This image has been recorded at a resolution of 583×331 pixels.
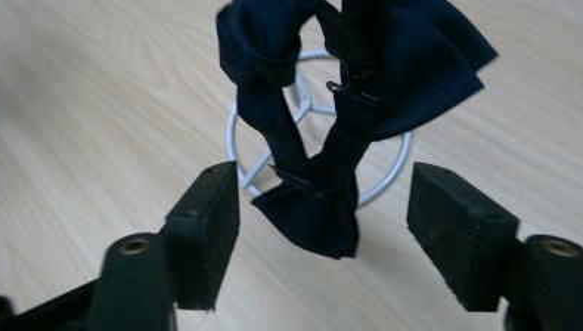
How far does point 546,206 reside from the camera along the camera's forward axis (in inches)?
7.57

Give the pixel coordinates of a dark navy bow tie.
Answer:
[331, 136]

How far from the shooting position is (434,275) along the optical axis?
18.8cm

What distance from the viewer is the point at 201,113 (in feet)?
0.872

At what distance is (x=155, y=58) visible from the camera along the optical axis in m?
0.301

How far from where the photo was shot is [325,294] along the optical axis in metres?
0.195

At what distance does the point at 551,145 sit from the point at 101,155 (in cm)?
33.3

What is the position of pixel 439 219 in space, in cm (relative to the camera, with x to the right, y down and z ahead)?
(4.0, 1.4, 8.6)

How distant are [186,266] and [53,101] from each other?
31.9cm

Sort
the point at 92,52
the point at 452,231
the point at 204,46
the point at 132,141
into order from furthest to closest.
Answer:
the point at 92,52 → the point at 204,46 → the point at 132,141 → the point at 452,231

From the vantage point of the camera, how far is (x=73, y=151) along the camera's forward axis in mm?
275

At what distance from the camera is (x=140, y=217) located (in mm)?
237

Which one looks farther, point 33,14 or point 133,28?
point 33,14

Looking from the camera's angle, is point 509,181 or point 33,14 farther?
point 33,14

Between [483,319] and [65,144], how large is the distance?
336 millimetres

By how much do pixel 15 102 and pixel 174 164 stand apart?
196mm

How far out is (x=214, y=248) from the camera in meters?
0.075

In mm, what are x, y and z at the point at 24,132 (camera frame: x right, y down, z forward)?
(-244, -30, 294)
